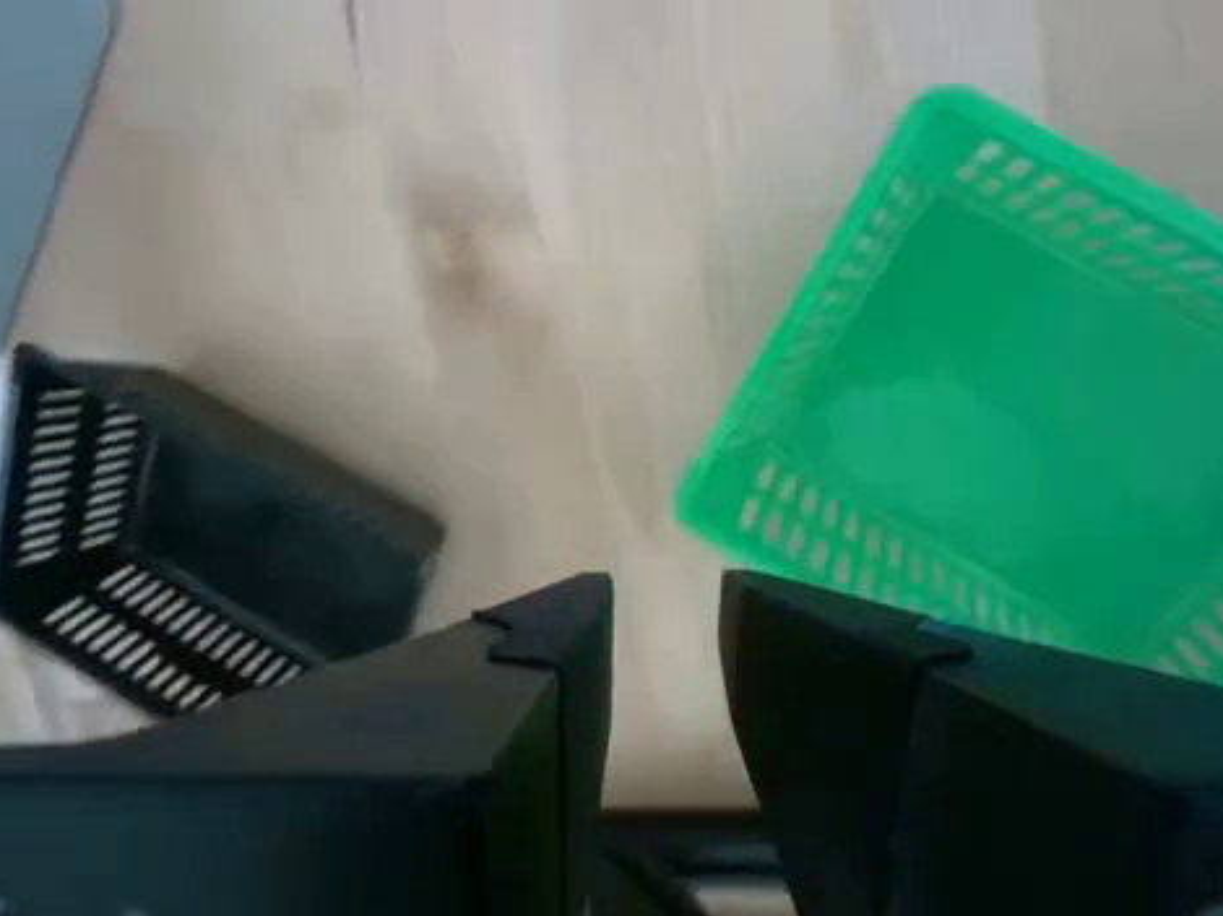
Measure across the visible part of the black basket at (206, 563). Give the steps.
Physical size ≈ 11.6 cm
Opposite edges: (107, 683), (250, 420)
Apparent size = sqrt((250 - 107)^2 + (683 - 420)^2) = 299 px
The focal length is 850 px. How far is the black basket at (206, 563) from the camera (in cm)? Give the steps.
Distance = focal length * physical size / apparent size = 850 * 11.6 / 299 = 33.0 cm
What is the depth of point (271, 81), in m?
0.291
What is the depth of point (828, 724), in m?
0.076
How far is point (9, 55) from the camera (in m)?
0.269
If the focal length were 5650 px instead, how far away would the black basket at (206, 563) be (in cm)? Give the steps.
Distance = focal length * physical size / apparent size = 5650 * 11.6 / 299 = 219.2 cm
